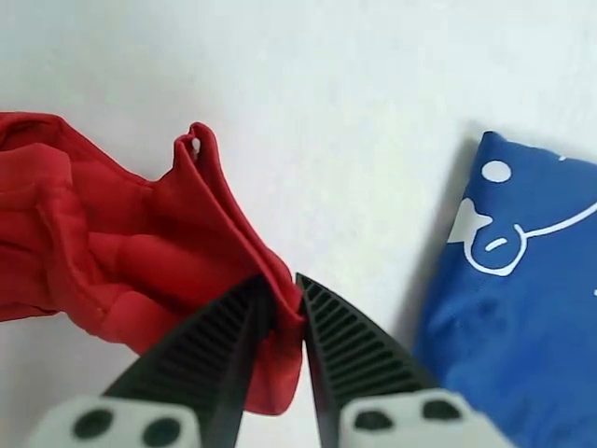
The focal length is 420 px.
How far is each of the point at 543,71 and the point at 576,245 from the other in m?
0.082

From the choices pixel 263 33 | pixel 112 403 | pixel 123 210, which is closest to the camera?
pixel 112 403

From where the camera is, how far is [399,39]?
19.6 centimetres

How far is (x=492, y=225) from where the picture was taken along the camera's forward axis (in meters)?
0.188

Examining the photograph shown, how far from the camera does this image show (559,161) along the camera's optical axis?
0.185 m

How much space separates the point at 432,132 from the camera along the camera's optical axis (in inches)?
7.98

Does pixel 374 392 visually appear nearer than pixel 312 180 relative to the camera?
Yes

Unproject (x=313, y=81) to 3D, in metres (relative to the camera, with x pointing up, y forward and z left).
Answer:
(0.067, 0.199, -0.003)

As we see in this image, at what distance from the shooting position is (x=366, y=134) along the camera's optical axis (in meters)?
0.203

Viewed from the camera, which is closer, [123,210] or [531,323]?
[123,210]

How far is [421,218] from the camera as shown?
20.9 centimetres

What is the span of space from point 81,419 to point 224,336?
37mm

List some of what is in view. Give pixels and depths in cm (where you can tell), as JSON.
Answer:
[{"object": "folded blue shirt", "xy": [513, 299], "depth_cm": 19.3}, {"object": "red shirt", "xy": [141, 262]}]

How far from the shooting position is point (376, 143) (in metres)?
0.203

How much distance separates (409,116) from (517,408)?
0.145 metres

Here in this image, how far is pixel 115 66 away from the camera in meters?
0.197

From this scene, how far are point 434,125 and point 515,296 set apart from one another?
0.088 metres

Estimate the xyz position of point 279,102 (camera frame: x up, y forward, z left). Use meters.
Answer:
(0.058, 0.200, 0.013)
